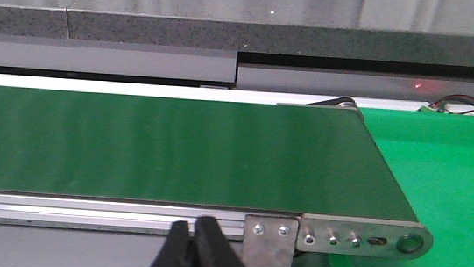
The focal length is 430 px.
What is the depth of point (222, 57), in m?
0.57
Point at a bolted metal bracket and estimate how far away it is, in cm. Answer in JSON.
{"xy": [270, 235], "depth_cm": 27.5}
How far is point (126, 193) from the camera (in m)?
0.28
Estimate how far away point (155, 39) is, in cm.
54.8
